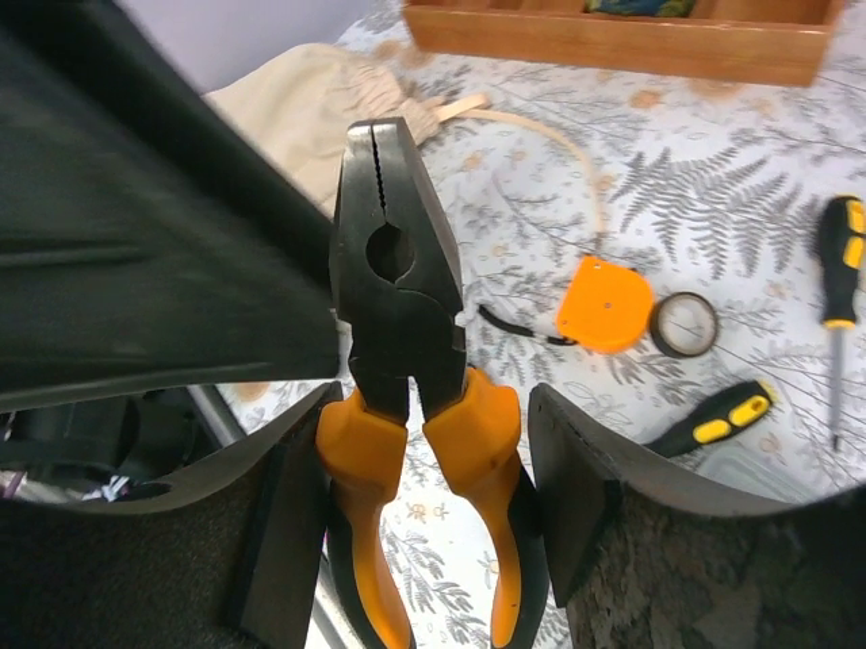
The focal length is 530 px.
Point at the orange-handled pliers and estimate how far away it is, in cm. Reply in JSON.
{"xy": [395, 264], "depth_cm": 9.6}
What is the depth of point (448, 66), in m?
0.506
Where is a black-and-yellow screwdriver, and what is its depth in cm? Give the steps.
Location: (843, 219)
Endpoints: (829, 397), (842, 196)
Size in the image = √((842 - 829)² + (397 - 196)²) = 201 px
Actual size ≈ 12.2 cm
Depth = focal length × actual size / size in the image = 530 × 12.2 / 201 = 32.2 cm
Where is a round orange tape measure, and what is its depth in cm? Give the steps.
Location: (605, 310)
Endpoints: (590, 349), (623, 268)
Size in the image = √((623 - 590)² + (349 - 268)²) = 87 px
Actual size ≈ 6.0 cm
Depth = focal length × actual size / size in the image = 530 × 6.0 / 87 = 36.6 cm
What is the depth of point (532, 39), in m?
0.448
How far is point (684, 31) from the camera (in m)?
0.376
